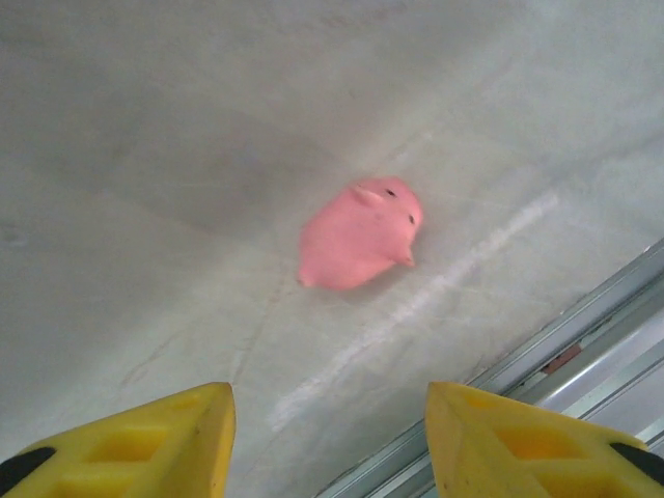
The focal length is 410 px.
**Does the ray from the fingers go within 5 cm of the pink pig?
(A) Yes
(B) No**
(A)

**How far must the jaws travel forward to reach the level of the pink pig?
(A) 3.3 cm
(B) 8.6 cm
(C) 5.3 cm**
(C)

